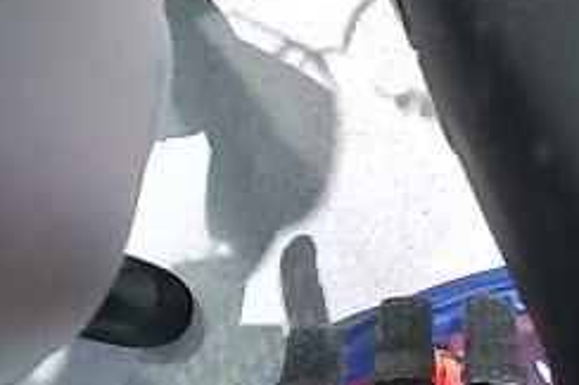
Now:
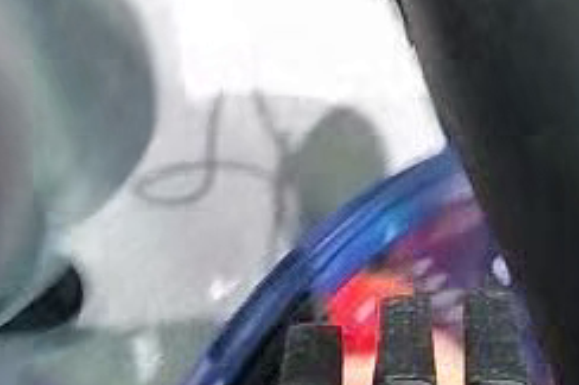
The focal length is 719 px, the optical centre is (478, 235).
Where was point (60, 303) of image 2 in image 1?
[173, 325]
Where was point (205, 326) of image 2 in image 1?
hidden
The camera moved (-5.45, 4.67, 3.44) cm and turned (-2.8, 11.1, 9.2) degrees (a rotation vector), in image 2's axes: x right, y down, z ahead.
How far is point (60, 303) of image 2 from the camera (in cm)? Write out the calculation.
Match in image 1: (173, 325)
Lens distortion: small
Without the rotation = (173, 325) rotated by (2.8, -11.1, -9.2) degrees = (13, 362)
Disparity in y = 362 - 303 = 59 px
Pixels from centre = 362 - 235 = 127 px
Depth = (focal length × move down - pixels from centre × move ahead) / disparity = (719 × 4.67 - 127 × 3.44) / 59 = (3357.73 - 436.88) / 59 = 2920.85 / 59 = 49.5 cm
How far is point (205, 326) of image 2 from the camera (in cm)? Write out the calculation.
Match in image 1: hidden, so can't triangulate
Depth by eye ≈ 55.3 cm
